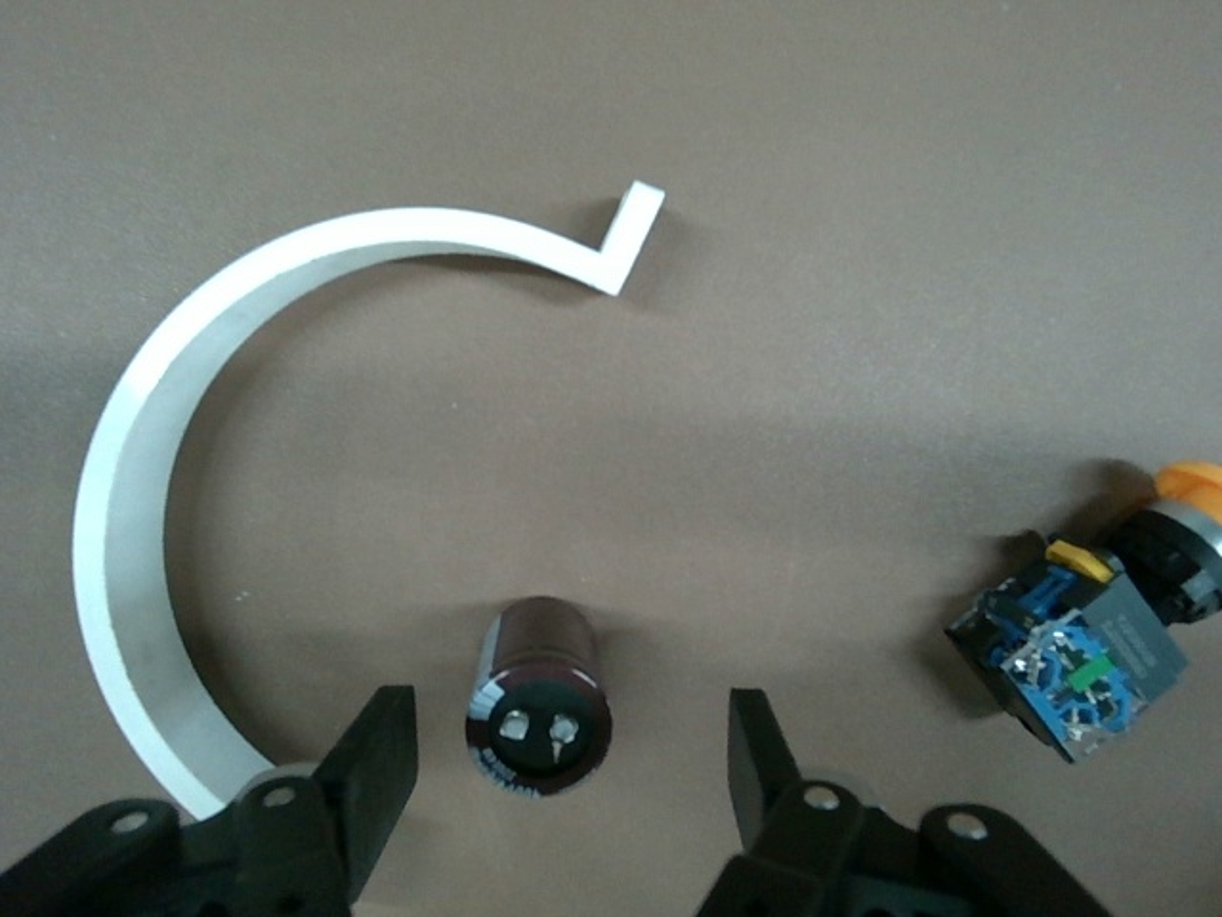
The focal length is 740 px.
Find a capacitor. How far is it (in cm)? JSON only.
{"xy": [541, 719], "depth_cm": 14.7}
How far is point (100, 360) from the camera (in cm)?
17.5
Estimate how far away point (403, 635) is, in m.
0.188
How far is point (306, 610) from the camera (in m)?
0.185
